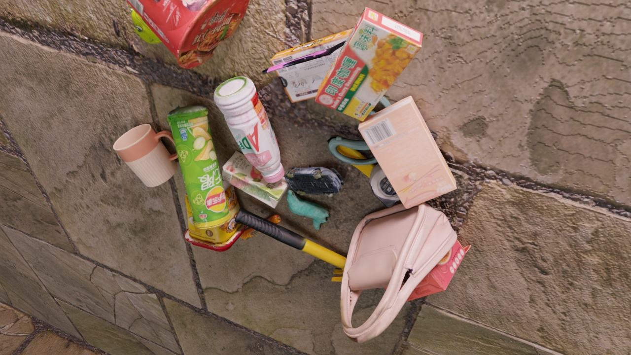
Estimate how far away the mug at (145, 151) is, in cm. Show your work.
Edges: (130, 129), (173, 175)
Real size ~ 12.9 cm
Size in the image = sqrt((173 - 130)**2 + (175 - 129)**2) = 63 px
Focal length ~ 450 px
Depth = focal length * real size / size in the image = 450 * 12.9 / 63 = 92.1 cm
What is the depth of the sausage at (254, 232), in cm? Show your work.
Edges: (240, 237), (280, 216)
Real size ~ 10.1 cm
Size in the image = sqrt((280 - 240)**2 + (237 - 216)**2) = 45 px
Depth = focal length * real size / size in the image = 450 * 10.1 / 45 = 101.0 cm
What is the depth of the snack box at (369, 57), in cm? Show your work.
Edges: (397, 21), (343, 113)
Real size ~ 13.7 cm
Size in the image = sqrt((397 - 343)**2 + (113 - 21)**2) = 107 px
Depth = focal length * real size / size in the image = 450 * 13.7 / 107 = 57.6 cm
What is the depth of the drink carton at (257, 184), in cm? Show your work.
Edges: (225, 163), (281, 197)
Real size ~ 12.5 cm
Size in the image = sqrt((281 - 225)**2 + (197 - 163)**2) = 66 px
Depth = focal length * real size / size in the image = 450 * 12.5 / 66 = 85.2 cm
